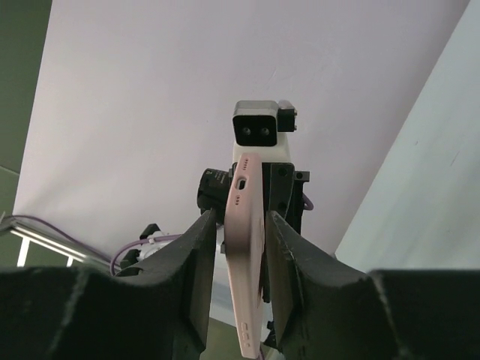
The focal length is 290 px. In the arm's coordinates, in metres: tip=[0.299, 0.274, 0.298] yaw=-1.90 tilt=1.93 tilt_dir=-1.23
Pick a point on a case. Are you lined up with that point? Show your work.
Case: pixel (247, 256)
Going straight down, the gripper lands: right of the picture
Offset right in the picture ≈ -0.016 m
Offset up in the picture ≈ -0.005 m
Picture right, in the arm's axes = (cos(yaw), sin(yaw)) = (cos(-1.90), sin(-1.90)) = (-0.323, -0.946)
Picture up, in the arm's axes = (-sin(yaw), cos(yaw)) = (0.946, -0.323)
Move = offset right × picture right + offset up × picture up = -0.016 × (-0.323, -0.946) + (-0.005) × (0.946, -0.323) = (0.000, 0.017) m
Target = tip + move = (0.299, 0.274) + (0.000, 0.017) = (0.299, 0.291) m
Distance to move = √(0.000² + 0.017²) = 0.017 m
Lined up (within 0.02 m)? 0.017 < 0.02, so yes
